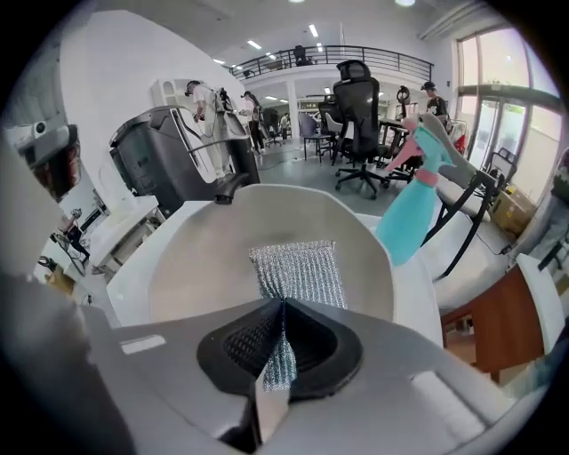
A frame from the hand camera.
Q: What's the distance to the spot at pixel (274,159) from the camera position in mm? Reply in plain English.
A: The z-distance from the camera to the spot at pixel (274,159) is 2583 mm.
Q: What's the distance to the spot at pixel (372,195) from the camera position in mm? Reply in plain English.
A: The z-distance from the camera to the spot at pixel (372,195) is 1187 mm.
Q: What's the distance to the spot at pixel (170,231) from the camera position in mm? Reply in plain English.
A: The z-distance from the camera to the spot at pixel (170,231) is 351 mm.
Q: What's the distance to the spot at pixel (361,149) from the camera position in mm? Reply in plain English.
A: The z-distance from the camera to the spot at pixel (361,149) is 996 mm.
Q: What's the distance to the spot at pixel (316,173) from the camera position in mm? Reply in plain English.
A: The z-distance from the camera to the spot at pixel (316,173) is 1774 mm.
